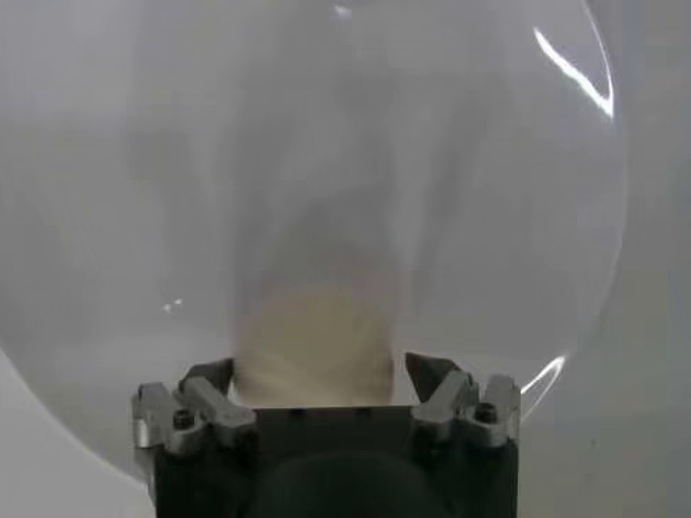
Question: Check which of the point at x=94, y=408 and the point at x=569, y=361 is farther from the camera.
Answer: the point at x=569, y=361

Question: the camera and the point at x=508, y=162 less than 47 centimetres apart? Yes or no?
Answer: yes

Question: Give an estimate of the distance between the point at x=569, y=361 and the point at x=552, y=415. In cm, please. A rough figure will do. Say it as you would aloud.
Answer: three centimetres

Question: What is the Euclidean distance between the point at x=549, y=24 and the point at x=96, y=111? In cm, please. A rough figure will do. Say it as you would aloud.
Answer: twenty-three centimetres

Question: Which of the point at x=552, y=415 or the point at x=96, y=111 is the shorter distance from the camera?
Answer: the point at x=96, y=111

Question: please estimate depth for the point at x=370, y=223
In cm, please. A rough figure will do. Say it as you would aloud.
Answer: twenty-five centimetres

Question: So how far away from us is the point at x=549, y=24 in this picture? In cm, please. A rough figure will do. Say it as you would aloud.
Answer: twenty-four centimetres

